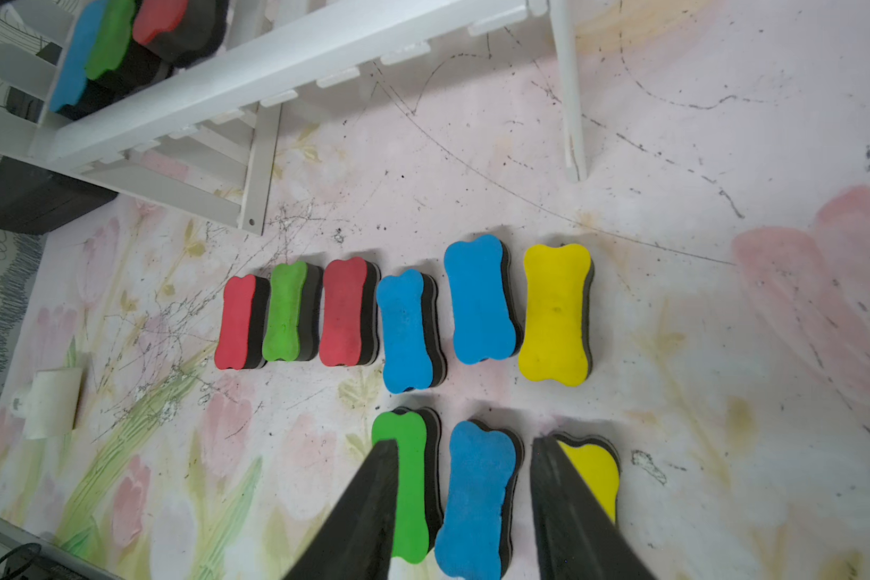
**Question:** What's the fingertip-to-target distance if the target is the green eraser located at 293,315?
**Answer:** About 21.4cm.

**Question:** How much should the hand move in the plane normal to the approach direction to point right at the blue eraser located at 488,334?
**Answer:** The gripper should go 1.5cm right and 4.5cm down.

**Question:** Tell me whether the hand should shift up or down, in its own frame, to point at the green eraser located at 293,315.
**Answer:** Move the gripper down.

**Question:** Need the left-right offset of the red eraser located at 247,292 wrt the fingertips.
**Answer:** From here, 17.6cm left.

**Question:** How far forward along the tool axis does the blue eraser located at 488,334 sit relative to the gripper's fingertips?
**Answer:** About 10.4cm.

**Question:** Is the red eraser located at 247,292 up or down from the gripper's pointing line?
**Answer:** It's down.

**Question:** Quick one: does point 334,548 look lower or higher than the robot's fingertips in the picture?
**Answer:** In the picture, point 334,548 appears lower than the robot's fingertips.

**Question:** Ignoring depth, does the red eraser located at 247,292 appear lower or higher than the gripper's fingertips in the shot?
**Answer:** The red eraser located at 247,292 is higher in the shot.

